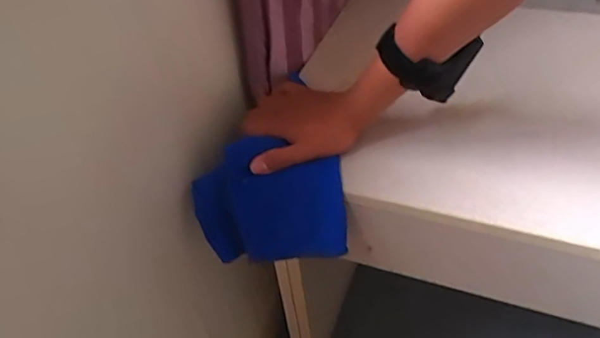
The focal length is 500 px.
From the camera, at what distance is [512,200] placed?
444 mm

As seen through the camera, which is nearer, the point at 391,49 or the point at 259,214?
the point at 391,49

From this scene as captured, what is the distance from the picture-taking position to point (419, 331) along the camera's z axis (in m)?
0.859

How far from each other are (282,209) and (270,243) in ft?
0.119

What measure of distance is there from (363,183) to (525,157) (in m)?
0.162

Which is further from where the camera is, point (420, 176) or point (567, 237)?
point (420, 176)

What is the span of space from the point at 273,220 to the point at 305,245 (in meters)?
0.040

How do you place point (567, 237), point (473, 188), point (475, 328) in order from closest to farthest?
point (567, 237)
point (473, 188)
point (475, 328)

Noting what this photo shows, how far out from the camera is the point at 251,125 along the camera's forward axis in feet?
1.748

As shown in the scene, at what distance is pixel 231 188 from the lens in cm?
49.0

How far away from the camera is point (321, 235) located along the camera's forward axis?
483 millimetres

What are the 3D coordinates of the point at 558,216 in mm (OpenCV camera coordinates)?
(223, 41, 430)

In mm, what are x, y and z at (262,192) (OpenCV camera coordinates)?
(-36, 23, 488)

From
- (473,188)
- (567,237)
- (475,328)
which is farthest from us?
(475,328)

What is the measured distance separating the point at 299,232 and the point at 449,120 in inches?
8.03

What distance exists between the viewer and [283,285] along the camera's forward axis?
0.650 metres

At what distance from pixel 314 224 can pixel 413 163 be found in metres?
0.115

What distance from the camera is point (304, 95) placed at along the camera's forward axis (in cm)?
53.6

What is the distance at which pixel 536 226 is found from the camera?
425 mm

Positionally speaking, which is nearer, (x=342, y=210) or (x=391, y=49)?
(x=391, y=49)

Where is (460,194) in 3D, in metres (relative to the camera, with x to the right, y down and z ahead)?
(0.147, 0.023, 0.457)

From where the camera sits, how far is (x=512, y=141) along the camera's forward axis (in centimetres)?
50.7

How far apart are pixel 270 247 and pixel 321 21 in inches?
12.19
